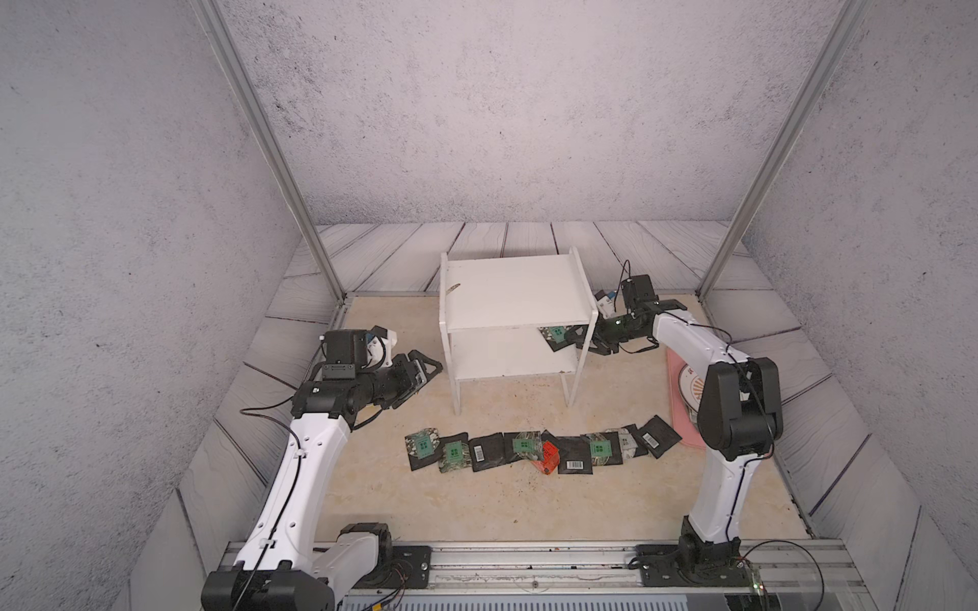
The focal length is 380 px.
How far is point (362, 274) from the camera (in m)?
1.222
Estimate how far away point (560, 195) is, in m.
1.023
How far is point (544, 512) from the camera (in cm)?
81.6
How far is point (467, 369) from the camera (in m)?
0.867
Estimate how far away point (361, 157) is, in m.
0.940
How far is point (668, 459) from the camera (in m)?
0.887
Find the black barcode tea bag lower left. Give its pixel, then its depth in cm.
(486, 451), 89.8 cm
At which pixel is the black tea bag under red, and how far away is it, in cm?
(576, 457), 88.3 cm
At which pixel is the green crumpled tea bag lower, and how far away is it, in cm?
(455, 454), 89.1 cm
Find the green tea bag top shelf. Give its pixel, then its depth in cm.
(529, 445), 90.6 cm
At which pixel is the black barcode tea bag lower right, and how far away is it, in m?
(658, 437), 0.907 m
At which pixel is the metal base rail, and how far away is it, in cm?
(514, 575), 74.1 cm
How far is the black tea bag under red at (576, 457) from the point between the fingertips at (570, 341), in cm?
26.9
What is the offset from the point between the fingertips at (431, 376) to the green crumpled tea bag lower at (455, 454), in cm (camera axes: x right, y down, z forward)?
3.2, 20.1, 12.4
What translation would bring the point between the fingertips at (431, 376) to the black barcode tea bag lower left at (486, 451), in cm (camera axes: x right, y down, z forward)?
10.5, 19.4, 13.1
